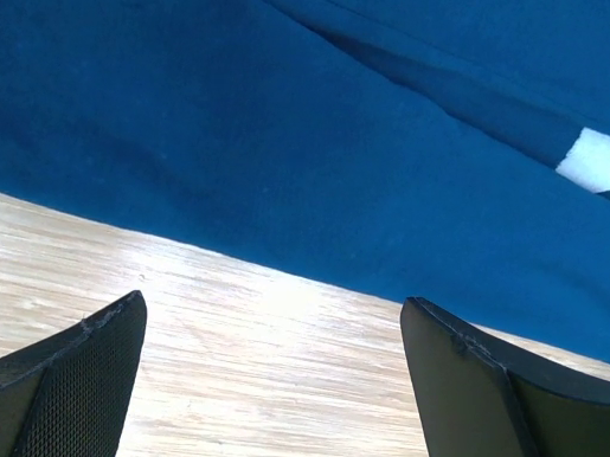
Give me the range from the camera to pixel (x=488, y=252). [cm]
24.1
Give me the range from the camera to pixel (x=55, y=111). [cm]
16.7
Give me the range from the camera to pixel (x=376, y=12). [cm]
18.4
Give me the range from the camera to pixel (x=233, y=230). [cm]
20.2
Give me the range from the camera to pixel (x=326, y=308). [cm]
23.1
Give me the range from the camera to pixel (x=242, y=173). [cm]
19.5
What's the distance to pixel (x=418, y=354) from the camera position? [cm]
13.2
